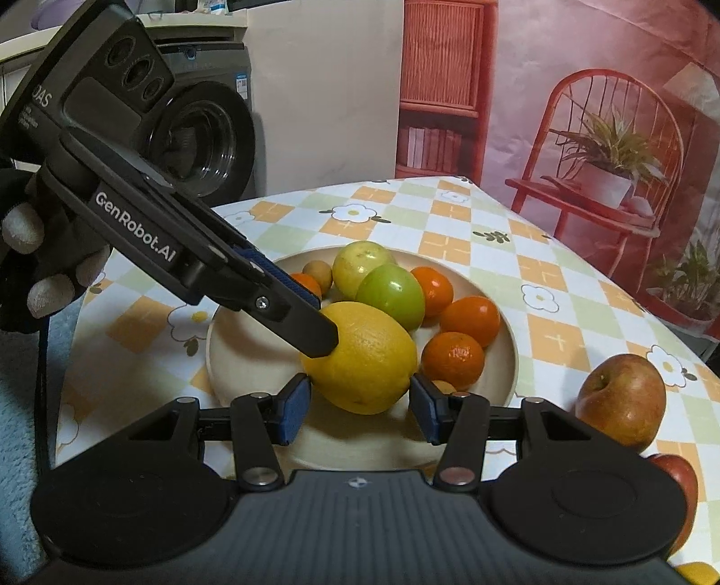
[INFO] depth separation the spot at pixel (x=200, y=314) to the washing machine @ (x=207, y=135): 0.775 m.
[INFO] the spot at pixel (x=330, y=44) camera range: 0.896 m.
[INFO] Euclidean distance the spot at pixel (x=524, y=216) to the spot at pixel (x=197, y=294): 0.815 m.
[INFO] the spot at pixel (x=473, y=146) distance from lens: 0.681 m.
